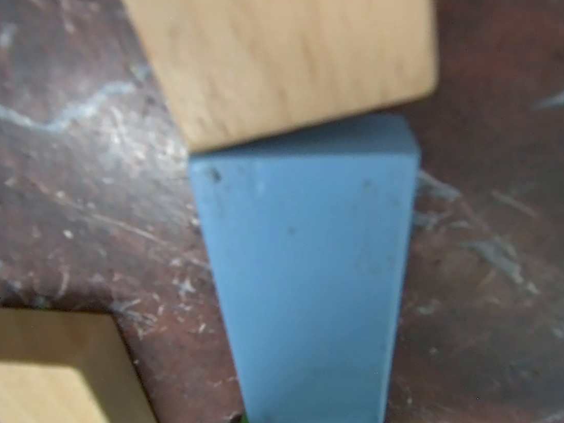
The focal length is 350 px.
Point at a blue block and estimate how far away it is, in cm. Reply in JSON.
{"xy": [303, 198], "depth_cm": 4.4}
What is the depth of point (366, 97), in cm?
3.7
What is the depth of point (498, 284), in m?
0.068
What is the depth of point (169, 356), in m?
0.089
